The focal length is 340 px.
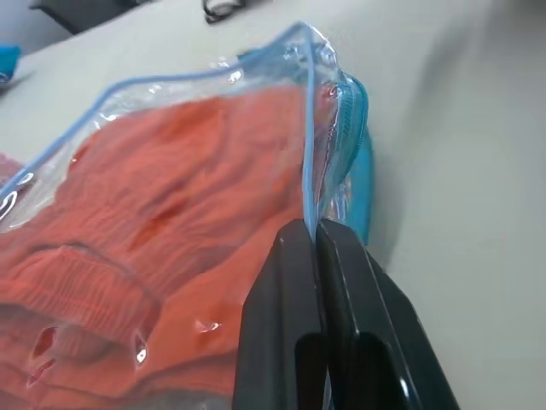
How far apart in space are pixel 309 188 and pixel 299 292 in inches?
1.61

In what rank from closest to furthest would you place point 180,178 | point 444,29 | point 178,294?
point 178,294 → point 180,178 → point 444,29

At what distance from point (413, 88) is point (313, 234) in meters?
0.195

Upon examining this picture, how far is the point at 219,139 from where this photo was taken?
18.7 cm

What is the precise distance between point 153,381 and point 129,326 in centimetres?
2.3

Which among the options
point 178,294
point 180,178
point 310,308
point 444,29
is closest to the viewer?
point 310,308

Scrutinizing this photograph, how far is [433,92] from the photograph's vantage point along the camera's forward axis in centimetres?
22.4

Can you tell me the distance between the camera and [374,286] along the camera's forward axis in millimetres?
65

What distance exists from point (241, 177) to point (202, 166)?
27mm

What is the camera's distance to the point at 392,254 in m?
0.152

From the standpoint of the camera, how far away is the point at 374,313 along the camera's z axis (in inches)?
2.37

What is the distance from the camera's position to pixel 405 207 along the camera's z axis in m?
0.166

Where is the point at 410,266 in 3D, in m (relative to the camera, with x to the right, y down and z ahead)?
(0.060, 0.026, 0.146)

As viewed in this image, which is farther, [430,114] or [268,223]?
[430,114]

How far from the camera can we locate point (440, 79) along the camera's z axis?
0.230 metres

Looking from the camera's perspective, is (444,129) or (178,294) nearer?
(178,294)

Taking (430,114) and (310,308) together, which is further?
(430,114)

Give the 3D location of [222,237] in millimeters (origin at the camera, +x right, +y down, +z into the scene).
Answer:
(-21, 13, 141)

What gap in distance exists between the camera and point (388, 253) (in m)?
0.153

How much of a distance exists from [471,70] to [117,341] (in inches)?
10.22

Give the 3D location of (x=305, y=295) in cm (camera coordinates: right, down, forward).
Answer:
(0.6, 1.6, 6.2)

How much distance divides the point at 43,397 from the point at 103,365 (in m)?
0.031

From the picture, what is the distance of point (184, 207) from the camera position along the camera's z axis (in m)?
0.162
